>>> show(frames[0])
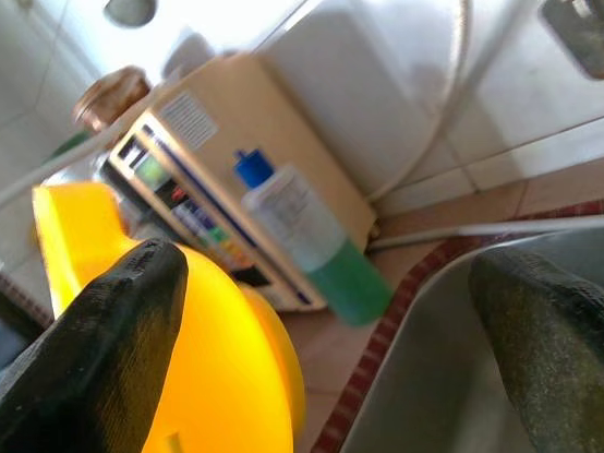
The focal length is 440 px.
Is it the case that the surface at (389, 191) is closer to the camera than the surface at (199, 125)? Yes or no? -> No.
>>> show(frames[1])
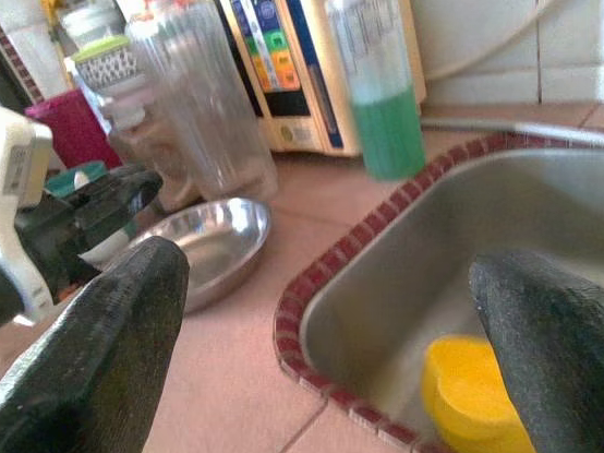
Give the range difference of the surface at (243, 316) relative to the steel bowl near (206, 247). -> Looks like -10.9 cm.
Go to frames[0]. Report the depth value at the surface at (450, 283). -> It's about 43.9 cm away.
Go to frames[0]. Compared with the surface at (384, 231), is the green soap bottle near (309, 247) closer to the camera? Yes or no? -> Yes.
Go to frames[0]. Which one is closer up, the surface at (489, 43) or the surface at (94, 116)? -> Should be the surface at (489, 43).
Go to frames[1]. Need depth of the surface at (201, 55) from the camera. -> 41.2 cm, roughly.
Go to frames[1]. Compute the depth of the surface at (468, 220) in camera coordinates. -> About 45.4 cm from the camera.
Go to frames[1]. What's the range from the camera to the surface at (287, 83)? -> I'd estimate 46.0 cm.
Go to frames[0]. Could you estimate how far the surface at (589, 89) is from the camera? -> 37.2 cm from the camera.
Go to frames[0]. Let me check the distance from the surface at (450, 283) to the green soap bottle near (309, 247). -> It's about 15.3 cm.
